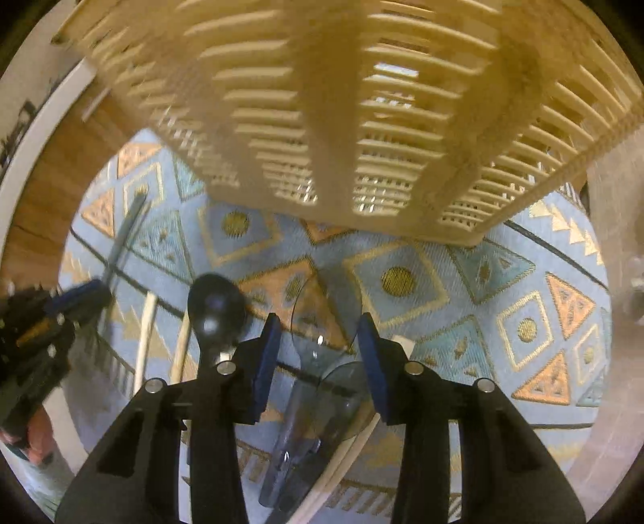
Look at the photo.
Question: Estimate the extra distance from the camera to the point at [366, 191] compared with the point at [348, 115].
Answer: ~4 cm

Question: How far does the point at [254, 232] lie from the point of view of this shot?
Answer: ~15 cm

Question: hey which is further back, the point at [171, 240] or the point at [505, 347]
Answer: the point at [171, 240]

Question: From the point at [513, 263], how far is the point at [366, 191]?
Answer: ~12 cm

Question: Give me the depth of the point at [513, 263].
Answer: ~13 cm

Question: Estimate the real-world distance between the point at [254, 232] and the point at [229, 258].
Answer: ~2 cm

